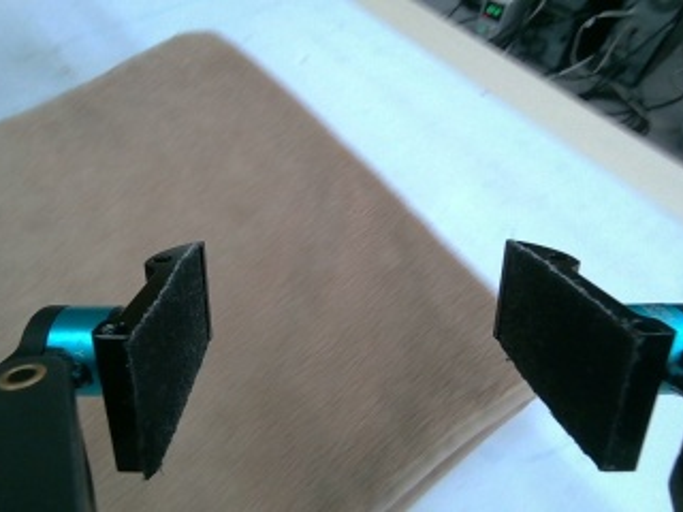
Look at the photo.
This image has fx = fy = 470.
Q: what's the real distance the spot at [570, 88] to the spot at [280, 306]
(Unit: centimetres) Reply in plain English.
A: The real-world distance between the spot at [570, 88] and the spot at [280, 306] is approximately 155.7 cm.
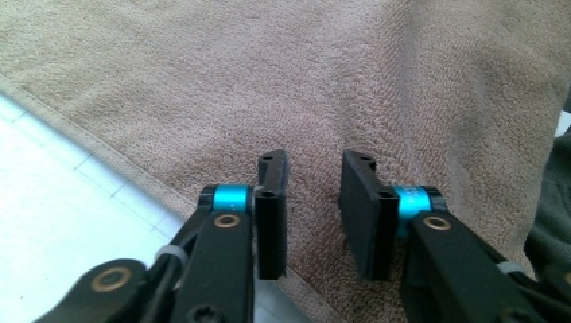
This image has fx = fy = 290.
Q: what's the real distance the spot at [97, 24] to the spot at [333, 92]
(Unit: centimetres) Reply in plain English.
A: The real-world distance between the spot at [97, 24] and the spot at [333, 92] is approximately 14.6 cm.
